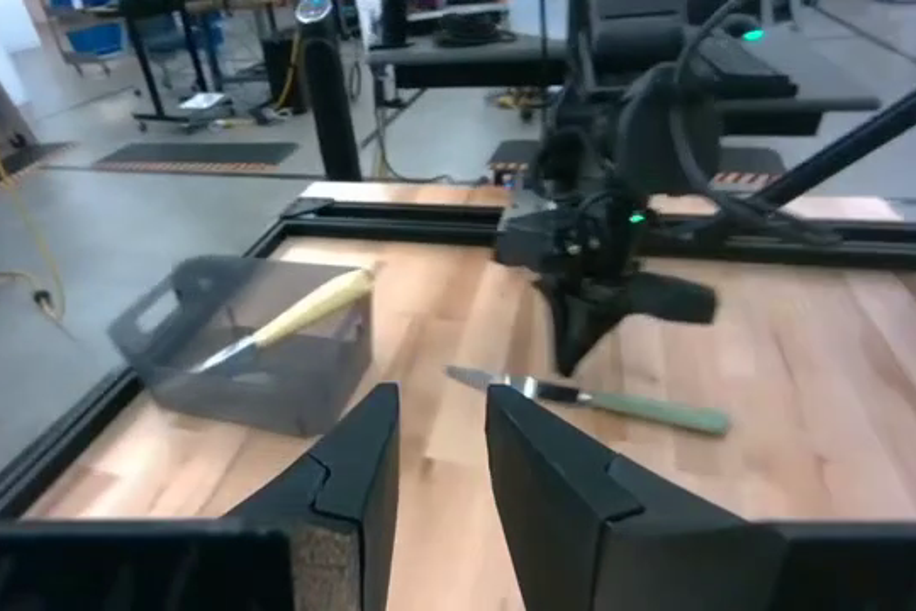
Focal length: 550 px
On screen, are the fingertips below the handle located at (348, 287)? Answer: Yes.
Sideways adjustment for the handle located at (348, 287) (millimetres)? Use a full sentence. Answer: To line the gripper up with the handle located at (348, 287), it needs to move 48 mm left.
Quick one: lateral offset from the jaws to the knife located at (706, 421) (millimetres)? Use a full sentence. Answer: To be in line with the knife located at (706, 421), the fingertips should slide 222 mm right.
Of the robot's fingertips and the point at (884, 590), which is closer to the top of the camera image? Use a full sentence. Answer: The robot's fingertips are closer to the top edge than the point at (884, 590).
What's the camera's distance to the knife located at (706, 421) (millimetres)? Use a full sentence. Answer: Relative to the camera, the knife located at (706, 421) sits at a depth of 406 mm.
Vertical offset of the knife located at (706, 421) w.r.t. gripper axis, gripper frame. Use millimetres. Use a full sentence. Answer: In the gripper's frame, the knife located at (706, 421) sits relative to its pointing line, up or down, at 161 mm down.
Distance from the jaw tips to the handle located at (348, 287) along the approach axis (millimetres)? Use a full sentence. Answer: Along the tool axis, the handle located at (348, 287) sits beyond the tool tip by 331 mm.
